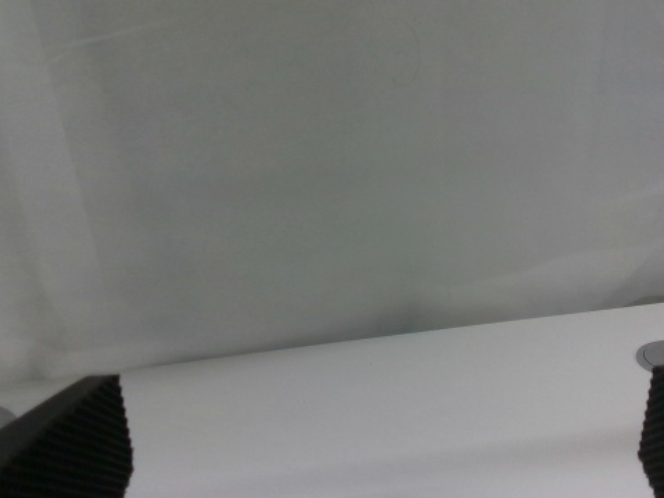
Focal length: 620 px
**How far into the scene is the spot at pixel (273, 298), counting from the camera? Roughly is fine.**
roughly 611 mm

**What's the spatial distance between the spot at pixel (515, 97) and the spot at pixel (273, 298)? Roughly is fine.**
roughly 292 mm

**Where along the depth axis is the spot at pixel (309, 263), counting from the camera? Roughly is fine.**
roughly 599 mm

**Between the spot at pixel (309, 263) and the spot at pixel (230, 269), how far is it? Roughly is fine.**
roughly 74 mm

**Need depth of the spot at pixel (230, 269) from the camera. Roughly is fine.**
roughly 598 mm

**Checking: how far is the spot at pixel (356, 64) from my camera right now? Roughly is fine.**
roughly 534 mm

